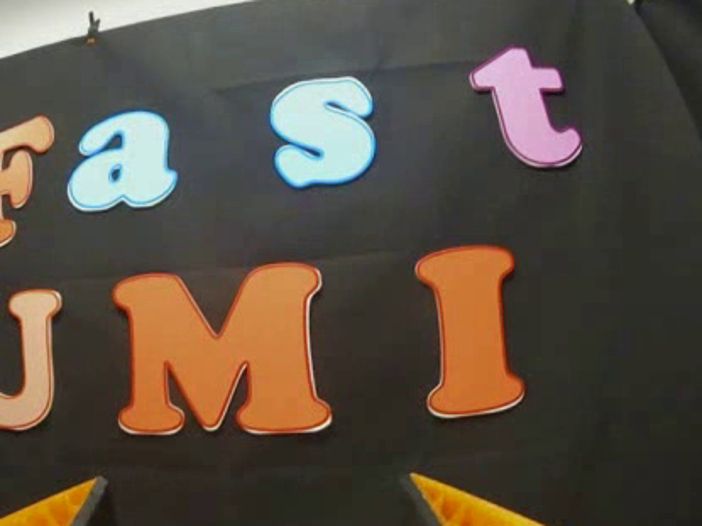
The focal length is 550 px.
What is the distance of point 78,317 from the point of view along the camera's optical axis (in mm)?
866

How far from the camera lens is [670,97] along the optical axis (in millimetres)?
969

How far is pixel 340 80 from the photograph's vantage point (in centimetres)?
99.3

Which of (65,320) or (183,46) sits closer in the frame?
(65,320)

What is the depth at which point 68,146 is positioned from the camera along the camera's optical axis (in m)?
0.987

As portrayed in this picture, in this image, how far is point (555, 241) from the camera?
2.888ft

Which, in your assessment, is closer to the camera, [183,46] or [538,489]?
[538,489]

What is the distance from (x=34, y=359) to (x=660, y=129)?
127.0 centimetres

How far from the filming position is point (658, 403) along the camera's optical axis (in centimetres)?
79.3

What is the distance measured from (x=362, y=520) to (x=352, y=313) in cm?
36.9

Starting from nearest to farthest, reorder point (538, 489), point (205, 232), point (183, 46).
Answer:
point (538, 489) → point (205, 232) → point (183, 46)

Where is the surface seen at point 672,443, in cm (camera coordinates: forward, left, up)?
(77.1, -55.4, -34.0)

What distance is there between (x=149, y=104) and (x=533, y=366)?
89.0 centimetres

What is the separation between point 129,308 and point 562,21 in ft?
3.623

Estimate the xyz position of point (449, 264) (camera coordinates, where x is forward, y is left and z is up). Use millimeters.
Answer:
(869, -156, -3)

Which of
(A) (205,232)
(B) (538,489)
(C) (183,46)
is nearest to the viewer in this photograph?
(B) (538,489)

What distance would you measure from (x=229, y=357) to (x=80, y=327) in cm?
27.8

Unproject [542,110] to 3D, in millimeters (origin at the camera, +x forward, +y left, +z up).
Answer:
(963, -366, 319)

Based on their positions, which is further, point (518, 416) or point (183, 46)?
point (183, 46)

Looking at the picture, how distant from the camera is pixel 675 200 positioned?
2.929 feet

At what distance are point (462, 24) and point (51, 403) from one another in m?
1.155

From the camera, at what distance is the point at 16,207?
3.120ft

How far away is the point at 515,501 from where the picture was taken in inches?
30.07
